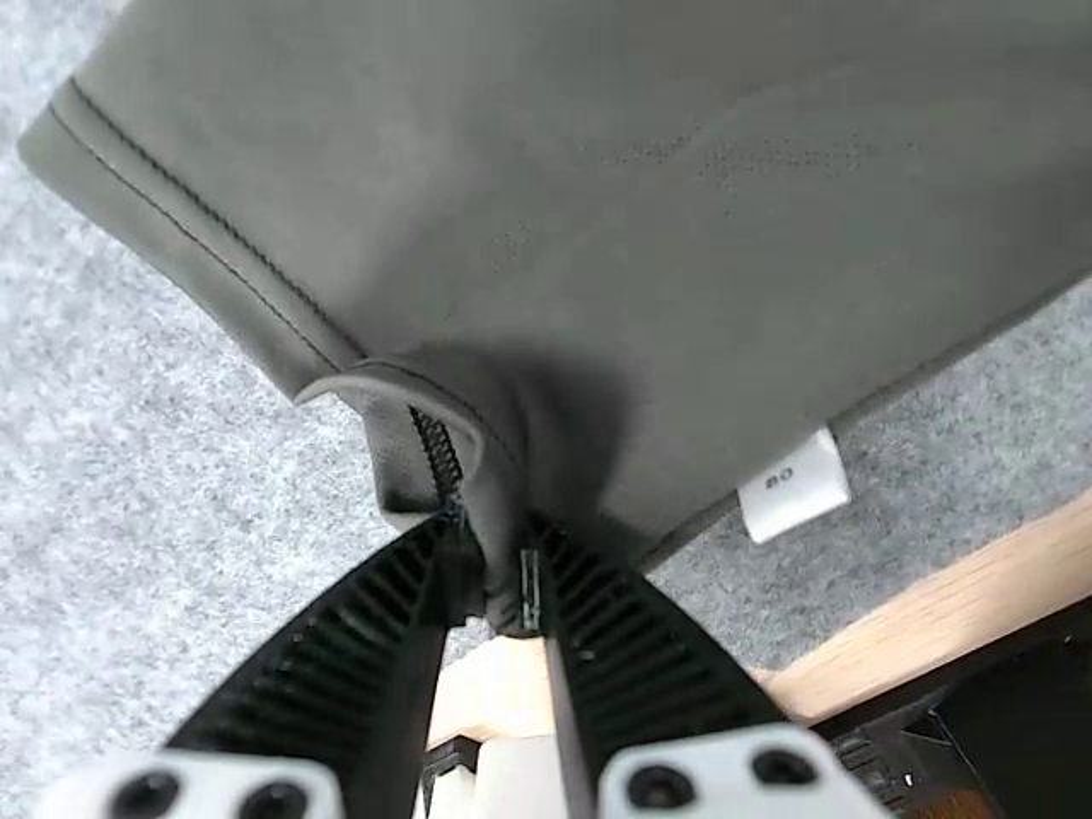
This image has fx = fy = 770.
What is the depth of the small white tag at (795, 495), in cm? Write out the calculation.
Actual span ≈ 1.6 cm
Opposite edges: (779, 460), (807, 520)
Span in the image = √((807 - 779)² + (520 - 460)²) = 66 px
Depth = focal length · actual span / span in the image = 770 · 1.6 / 66 = 18.7 cm
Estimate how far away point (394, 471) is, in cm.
17.3
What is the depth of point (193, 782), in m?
0.072
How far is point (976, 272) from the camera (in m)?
0.168
